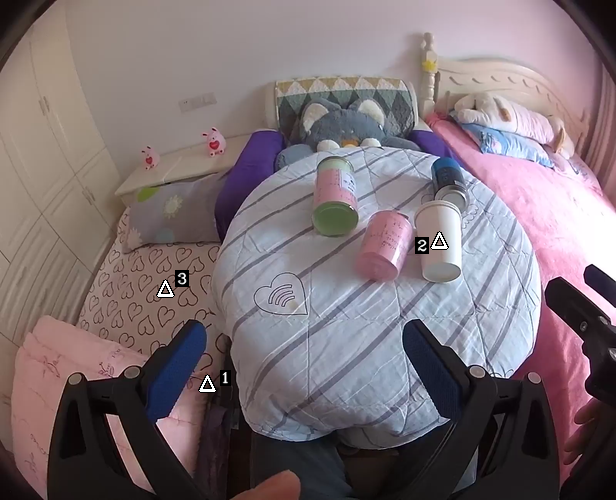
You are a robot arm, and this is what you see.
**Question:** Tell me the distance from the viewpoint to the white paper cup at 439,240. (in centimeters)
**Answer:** 26.0 cm

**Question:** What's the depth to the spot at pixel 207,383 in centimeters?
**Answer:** 55.8 cm

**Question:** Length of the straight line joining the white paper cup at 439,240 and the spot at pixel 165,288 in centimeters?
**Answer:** 96.8 cm

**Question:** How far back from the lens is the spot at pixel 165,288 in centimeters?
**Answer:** 86.3 cm

